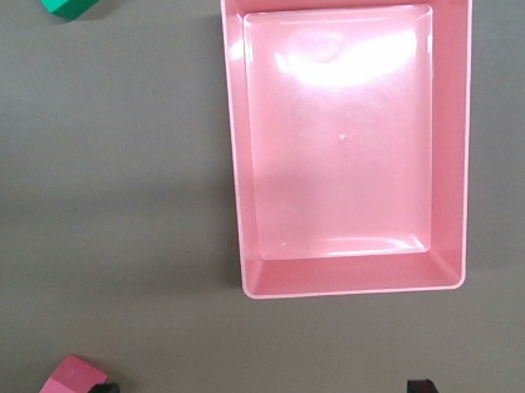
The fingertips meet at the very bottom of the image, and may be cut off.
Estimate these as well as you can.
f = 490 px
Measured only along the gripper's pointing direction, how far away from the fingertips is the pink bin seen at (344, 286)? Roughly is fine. Around 14 inches
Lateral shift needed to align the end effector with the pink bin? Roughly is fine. 3 inches to the right
